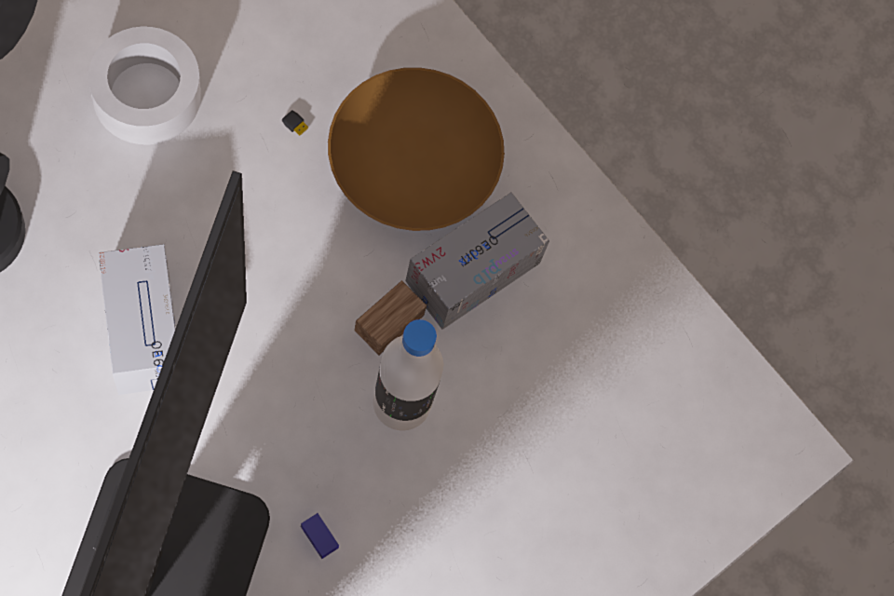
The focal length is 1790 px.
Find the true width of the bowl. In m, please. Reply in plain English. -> The bowl: about 0.19 meters.
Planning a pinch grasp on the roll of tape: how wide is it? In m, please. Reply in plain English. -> Around 0.11 meters across.
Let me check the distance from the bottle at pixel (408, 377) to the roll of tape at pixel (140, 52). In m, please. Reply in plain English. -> Best guess: 0.50 meters.
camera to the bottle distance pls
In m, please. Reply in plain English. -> Around 1.67 meters.
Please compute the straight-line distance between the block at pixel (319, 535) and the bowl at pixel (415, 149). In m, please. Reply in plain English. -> Roughly 0.43 meters.
